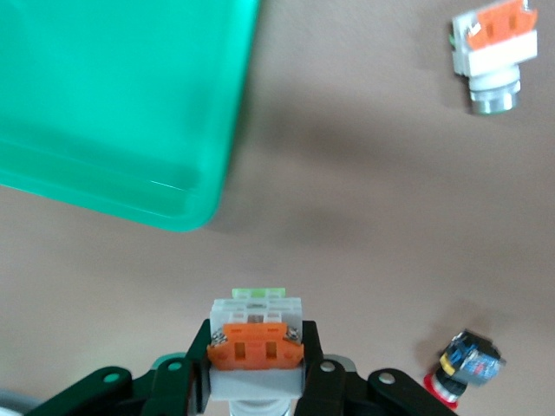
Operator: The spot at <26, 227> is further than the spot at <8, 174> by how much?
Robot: 0.055 m.
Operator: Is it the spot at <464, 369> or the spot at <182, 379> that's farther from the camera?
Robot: The spot at <464, 369>.
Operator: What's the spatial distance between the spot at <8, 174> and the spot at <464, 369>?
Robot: 0.428 m.
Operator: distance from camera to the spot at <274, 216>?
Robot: 0.288 m.
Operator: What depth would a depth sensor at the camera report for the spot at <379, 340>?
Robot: 0.343 m.
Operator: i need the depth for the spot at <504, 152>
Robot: 0.246 m.
